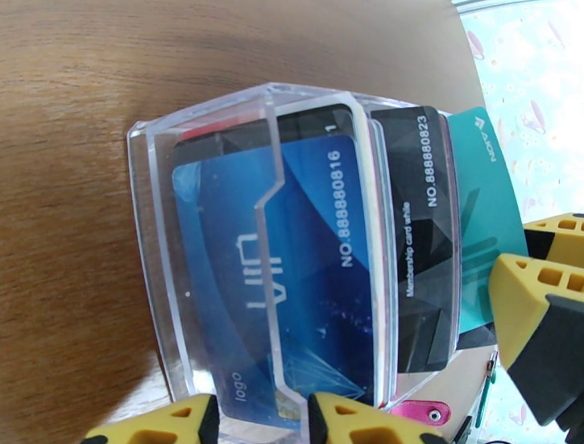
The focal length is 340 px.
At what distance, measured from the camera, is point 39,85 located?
0.069 m

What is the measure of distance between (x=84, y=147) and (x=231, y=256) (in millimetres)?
53

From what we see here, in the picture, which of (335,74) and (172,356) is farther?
(335,74)

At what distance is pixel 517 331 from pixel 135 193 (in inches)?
5.22

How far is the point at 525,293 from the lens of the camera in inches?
3.51

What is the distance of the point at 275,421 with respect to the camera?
0.088m

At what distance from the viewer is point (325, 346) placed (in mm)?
79

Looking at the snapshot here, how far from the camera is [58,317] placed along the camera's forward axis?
0.244 feet

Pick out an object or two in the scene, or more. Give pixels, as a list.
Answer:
- clear plastic box [202, 141]

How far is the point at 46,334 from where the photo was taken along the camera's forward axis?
0.233 feet

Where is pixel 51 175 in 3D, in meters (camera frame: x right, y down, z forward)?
(-0.065, -0.014, 0.074)

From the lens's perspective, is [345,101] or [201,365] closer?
[345,101]

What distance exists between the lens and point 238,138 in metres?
0.078

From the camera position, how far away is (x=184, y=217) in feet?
0.288

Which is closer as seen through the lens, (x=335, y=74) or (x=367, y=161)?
(x=367, y=161)

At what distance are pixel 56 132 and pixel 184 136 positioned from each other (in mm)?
38

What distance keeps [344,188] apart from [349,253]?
0.045 feet

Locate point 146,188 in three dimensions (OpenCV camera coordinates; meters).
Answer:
(-0.043, -0.010, 0.094)
